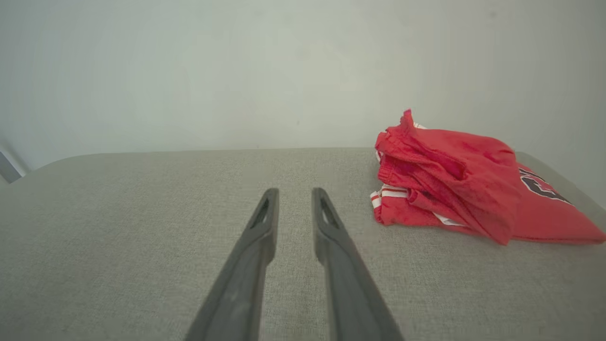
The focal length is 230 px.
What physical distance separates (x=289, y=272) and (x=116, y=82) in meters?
0.66

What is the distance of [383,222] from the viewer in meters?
0.25

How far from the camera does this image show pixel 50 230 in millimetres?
294

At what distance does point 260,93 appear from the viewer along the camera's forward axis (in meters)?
0.54

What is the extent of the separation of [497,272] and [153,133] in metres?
0.76

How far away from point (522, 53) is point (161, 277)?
70.5 centimetres

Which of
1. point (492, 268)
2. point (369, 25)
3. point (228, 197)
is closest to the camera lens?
point (492, 268)

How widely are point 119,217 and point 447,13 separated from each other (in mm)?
639

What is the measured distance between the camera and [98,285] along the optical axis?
22.5 centimetres

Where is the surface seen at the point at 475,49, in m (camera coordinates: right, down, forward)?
(0.340, -0.268, 0.442)

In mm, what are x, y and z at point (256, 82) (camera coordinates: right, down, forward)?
(-105, -237, 527)

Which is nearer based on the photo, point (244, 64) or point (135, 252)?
point (135, 252)

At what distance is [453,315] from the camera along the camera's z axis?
0.18 m

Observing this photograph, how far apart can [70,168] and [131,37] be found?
0.31 m

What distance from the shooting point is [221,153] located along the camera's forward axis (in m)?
0.45

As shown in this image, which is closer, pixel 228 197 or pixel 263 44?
pixel 228 197

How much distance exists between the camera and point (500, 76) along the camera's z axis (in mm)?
461

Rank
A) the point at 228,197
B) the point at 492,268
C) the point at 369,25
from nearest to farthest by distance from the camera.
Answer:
the point at 492,268 → the point at 228,197 → the point at 369,25

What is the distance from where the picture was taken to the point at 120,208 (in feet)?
1.04

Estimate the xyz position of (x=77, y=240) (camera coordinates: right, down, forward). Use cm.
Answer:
(-27.8, 6.8, 27.4)

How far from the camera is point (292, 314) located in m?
0.19

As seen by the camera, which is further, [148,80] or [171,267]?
[148,80]

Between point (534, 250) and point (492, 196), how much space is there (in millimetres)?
85
